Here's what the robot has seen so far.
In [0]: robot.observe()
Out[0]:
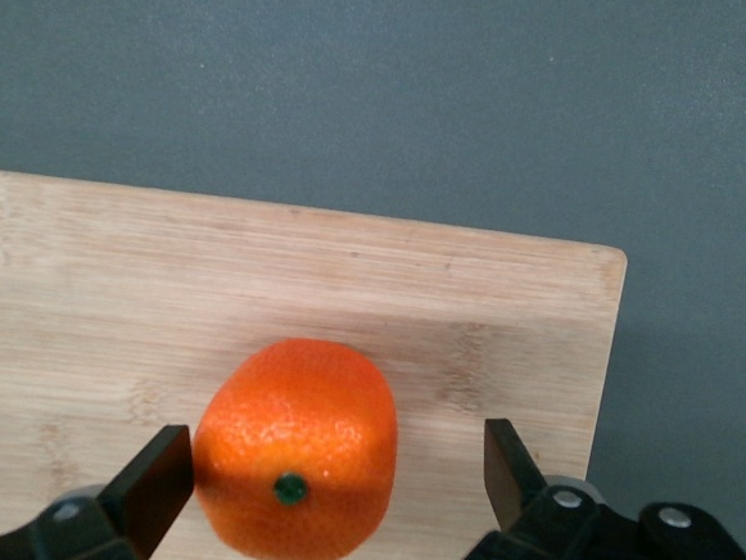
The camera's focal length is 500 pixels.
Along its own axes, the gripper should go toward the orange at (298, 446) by 0.010 m to the left and 0.015 m up.
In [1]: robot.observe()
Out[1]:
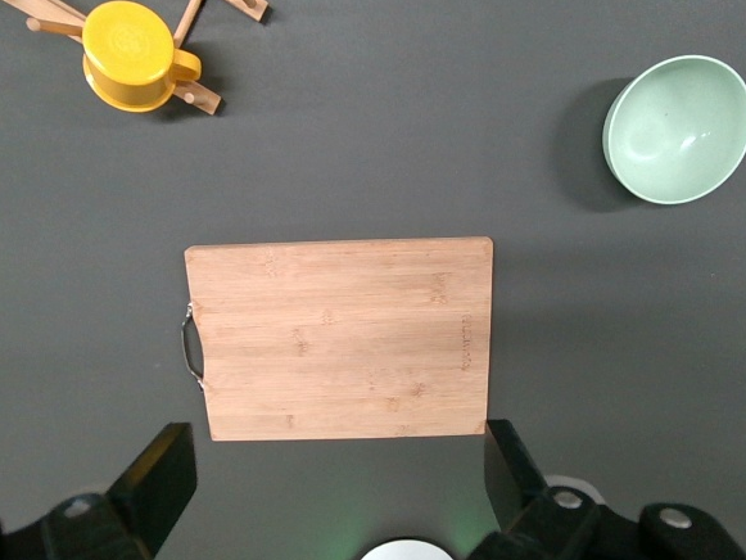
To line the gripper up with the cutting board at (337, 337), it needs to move 0.029 m to the left.
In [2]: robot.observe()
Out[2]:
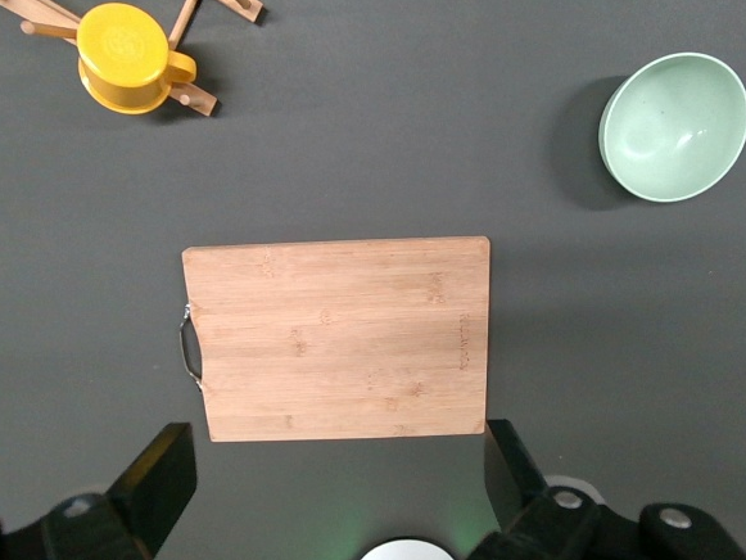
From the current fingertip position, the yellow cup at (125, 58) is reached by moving 0.187 m to the left, 0.206 m up and 0.248 m forward.
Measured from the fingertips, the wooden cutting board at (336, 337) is 0.399 m away.
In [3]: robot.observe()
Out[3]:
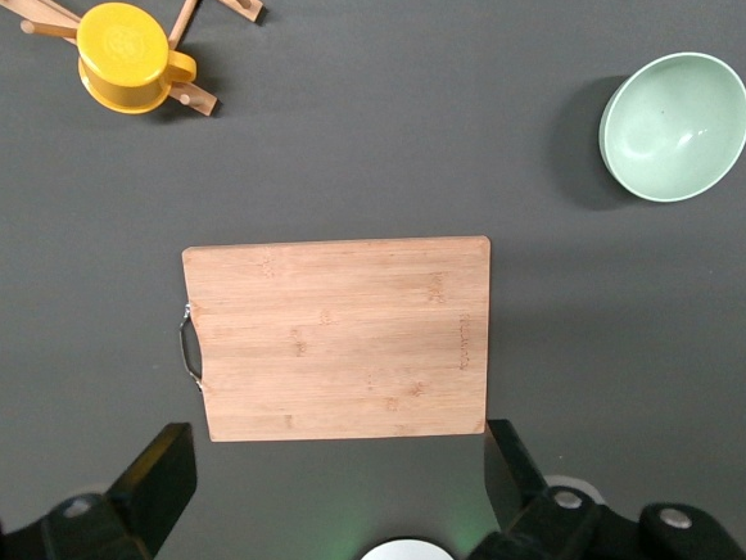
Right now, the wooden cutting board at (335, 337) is 0.398 m from the gripper tips.
